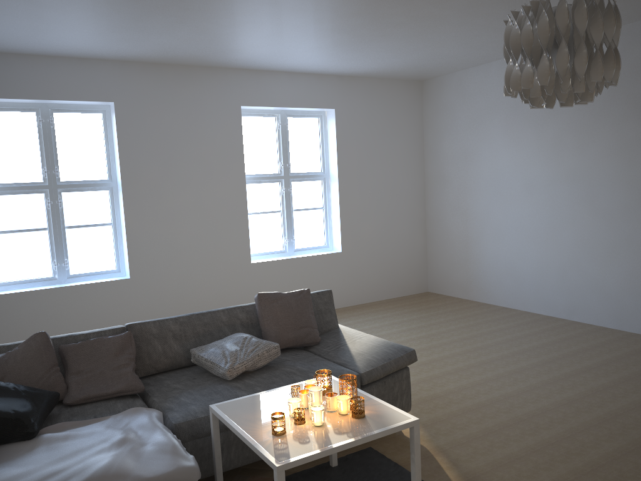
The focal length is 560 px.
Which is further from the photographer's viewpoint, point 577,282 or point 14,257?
point 577,282

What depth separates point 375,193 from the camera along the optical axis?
275 inches

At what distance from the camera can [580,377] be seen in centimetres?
411

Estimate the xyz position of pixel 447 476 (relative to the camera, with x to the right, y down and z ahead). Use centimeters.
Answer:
(65, 116, 283)

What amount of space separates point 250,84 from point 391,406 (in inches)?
175

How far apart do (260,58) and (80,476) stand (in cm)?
438

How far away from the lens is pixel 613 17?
1.67m

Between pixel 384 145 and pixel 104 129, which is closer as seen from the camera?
pixel 104 129

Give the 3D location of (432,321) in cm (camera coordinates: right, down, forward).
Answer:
(120, 77, 595)

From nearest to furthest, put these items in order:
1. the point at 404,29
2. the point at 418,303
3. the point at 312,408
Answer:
the point at 312,408 < the point at 404,29 < the point at 418,303

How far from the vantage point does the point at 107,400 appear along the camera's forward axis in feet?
9.73

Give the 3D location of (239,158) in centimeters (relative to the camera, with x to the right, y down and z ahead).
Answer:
(-88, -98, 601)

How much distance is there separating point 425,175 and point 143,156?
3.66 metres

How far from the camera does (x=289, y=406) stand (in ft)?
7.94

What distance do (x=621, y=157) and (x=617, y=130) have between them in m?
0.25

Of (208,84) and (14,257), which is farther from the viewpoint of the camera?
(208,84)

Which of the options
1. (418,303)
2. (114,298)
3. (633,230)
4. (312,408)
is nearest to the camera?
(312,408)

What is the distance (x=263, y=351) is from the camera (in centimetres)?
326

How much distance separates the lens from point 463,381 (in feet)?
13.6

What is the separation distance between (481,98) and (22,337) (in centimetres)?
542

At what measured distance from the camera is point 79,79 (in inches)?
203

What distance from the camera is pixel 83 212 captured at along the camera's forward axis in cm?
548

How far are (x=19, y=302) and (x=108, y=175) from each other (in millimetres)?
1467
